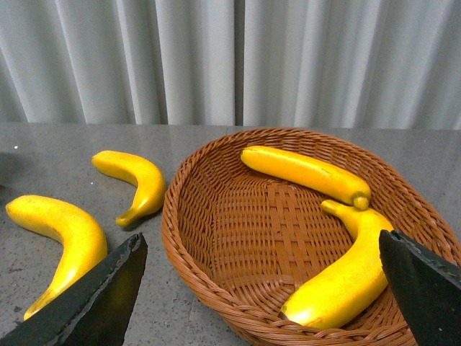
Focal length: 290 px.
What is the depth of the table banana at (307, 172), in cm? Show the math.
Physical size ≈ 18.0 cm
Edge pixels: (244, 148), (370, 196)
Size in the image = √((370 − 244)² + (196 − 148)²) = 135 px
Depth = focal length × physical size ÷ size in the image = 290 × 18.0 ÷ 135 = 38.7 cm
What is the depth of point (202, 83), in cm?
65.3
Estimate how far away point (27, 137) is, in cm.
60.1
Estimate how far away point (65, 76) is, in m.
0.665
